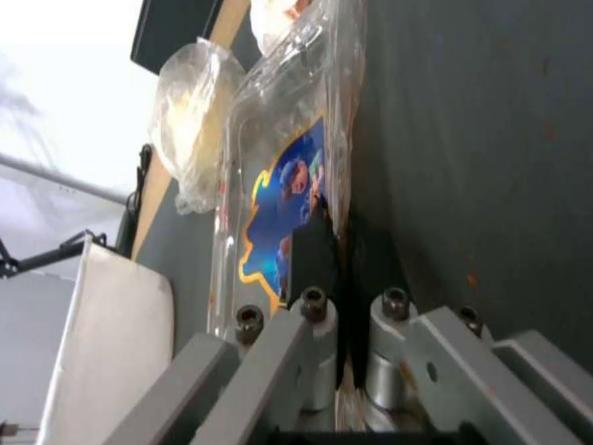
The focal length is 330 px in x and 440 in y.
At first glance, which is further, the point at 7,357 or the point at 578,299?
the point at 7,357

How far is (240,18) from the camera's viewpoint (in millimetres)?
387

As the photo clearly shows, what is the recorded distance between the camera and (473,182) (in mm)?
105

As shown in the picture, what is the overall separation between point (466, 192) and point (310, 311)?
0.202 feet

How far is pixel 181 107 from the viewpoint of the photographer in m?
0.264

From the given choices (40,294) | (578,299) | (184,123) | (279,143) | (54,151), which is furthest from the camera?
(40,294)

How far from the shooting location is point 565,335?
7.9 cm

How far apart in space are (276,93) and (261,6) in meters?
0.064

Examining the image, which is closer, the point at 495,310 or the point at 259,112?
the point at 495,310

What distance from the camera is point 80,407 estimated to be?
10.35 inches

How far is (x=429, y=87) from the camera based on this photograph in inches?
4.98

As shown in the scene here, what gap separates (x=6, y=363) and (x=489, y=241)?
1.271 metres

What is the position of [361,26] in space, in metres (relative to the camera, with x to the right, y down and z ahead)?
(0.032, -0.072, 0.157)

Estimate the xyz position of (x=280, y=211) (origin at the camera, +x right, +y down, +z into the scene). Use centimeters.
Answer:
(-0.8, -0.4, 16.7)

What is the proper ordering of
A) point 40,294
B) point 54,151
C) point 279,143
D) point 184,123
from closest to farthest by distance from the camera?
point 279,143 → point 184,123 → point 54,151 → point 40,294

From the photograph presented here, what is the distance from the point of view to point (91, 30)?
0.652m

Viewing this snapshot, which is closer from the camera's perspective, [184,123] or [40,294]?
[184,123]

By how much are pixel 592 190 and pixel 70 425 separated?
1.083ft

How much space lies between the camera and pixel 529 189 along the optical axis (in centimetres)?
9.1

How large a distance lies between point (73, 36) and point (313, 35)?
69.3 centimetres

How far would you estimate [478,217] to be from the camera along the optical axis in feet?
0.333

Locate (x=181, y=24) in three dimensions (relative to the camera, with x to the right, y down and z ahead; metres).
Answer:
(-0.179, -0.232, 0.511)

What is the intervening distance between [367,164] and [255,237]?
0.222 ft
